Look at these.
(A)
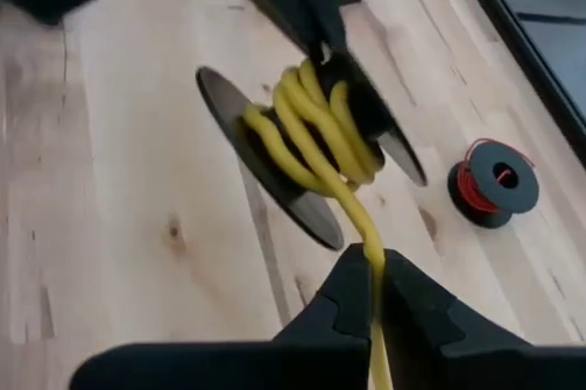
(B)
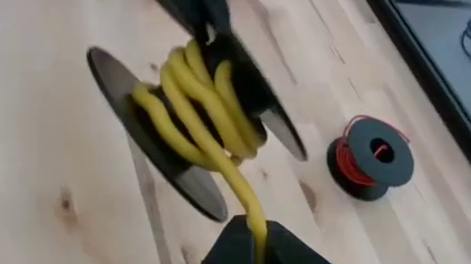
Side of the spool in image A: right.
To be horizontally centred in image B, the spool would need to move left.
